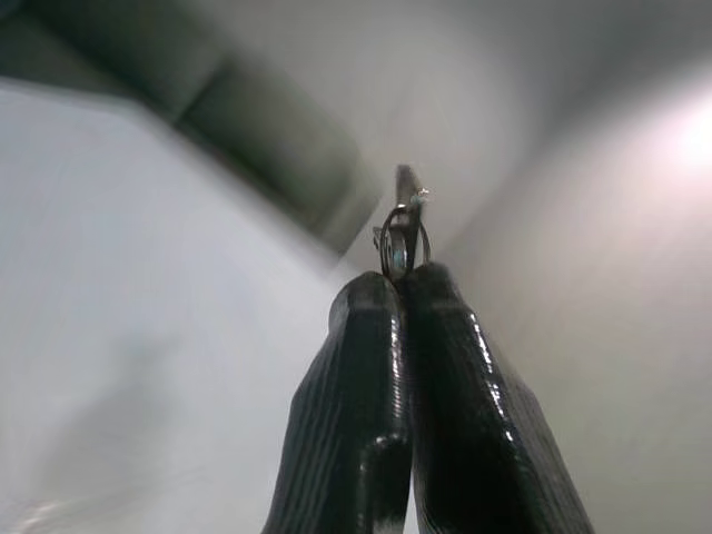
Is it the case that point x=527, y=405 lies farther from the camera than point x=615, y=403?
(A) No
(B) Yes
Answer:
(A)
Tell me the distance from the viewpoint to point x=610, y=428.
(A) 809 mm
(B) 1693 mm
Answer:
(A)
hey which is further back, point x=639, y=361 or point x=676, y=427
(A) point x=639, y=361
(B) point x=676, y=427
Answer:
(A)
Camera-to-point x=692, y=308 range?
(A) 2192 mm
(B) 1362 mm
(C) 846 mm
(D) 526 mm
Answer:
(C)
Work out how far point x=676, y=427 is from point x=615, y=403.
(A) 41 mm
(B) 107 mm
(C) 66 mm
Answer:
(B)
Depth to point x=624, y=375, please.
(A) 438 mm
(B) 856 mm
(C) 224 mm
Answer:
(B)
